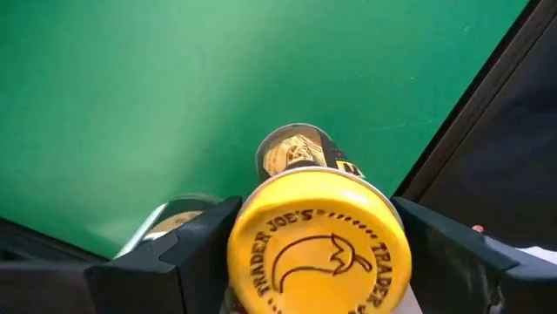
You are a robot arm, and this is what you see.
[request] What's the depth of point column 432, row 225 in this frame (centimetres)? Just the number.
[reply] 8
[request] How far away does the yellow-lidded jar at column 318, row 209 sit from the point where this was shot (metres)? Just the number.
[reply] 0.07
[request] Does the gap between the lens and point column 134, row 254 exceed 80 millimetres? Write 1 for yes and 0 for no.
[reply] 0
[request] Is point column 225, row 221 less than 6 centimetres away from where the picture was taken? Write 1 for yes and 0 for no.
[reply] 0
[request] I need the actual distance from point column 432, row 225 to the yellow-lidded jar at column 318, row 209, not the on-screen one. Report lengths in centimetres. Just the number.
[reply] 3
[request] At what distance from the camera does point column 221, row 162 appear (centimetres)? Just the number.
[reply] 18
